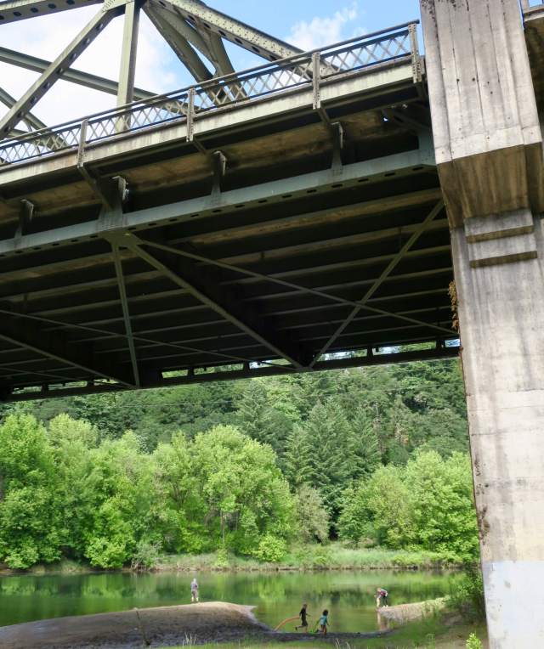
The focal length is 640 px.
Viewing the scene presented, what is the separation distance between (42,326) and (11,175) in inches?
326

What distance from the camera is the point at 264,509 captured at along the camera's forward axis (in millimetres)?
58156

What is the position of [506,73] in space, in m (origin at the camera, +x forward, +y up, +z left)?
(8.96, 3.51, -3.27)

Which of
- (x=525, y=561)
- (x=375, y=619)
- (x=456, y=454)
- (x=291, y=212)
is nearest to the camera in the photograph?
(x=525, y=561)

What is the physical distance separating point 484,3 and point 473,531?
5225cm

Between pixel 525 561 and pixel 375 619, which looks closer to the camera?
pixel 525 561

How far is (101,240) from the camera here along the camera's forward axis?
14797 millimetres

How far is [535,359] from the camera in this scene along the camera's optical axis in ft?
28.6

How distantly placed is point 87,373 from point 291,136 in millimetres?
17076

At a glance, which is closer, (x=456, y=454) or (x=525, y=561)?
(x=525, y=561)

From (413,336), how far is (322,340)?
3079mm

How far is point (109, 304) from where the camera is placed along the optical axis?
18.1m

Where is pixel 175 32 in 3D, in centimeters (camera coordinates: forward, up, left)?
(1745, 795, 263)

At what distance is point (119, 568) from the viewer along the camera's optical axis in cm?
5519

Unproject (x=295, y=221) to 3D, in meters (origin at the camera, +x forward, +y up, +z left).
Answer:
(13.52, 2.18, -0.49)

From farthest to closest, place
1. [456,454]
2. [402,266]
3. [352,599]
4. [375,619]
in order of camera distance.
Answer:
[456,454]
[352,599]
[375,619]
[402,266]

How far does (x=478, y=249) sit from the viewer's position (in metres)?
9.40

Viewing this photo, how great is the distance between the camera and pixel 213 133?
11.4 metres

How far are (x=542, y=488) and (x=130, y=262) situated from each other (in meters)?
11.2

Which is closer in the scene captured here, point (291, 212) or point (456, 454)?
point (291, 212)

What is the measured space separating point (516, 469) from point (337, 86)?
6.48m

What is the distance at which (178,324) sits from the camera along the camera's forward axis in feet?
65.2

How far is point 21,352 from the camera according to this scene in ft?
76.7
